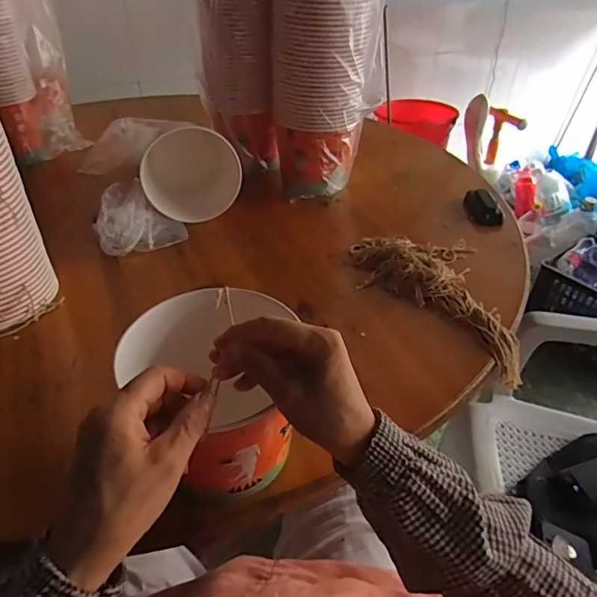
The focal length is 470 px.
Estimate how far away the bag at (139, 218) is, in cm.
77.8
